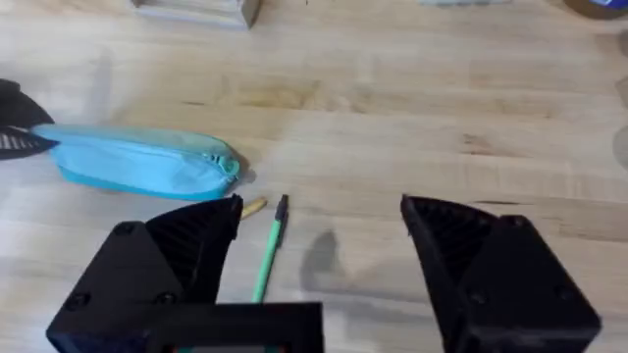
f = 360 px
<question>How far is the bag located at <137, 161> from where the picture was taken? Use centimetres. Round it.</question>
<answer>Estimated at 39 centimetres.</answer>
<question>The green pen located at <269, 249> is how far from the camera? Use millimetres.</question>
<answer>Looks like 422 millimetres.</answer>
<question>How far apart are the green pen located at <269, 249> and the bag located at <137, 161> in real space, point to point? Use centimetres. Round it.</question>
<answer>Roughly 18 centimetres in a straight line.</answer>
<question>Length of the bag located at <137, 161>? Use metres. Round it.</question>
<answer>Approximately 0.23 metres.</answer>
